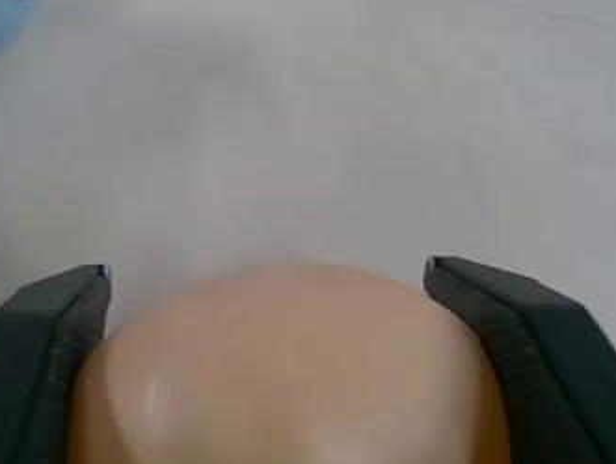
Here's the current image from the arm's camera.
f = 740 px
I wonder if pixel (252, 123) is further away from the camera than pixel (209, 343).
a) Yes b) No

a

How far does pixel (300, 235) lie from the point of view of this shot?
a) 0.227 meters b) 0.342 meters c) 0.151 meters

c

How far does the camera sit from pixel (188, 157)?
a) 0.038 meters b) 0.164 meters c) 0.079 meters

b

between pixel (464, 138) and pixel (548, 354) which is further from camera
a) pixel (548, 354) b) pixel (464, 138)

b

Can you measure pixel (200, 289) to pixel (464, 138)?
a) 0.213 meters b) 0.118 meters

b

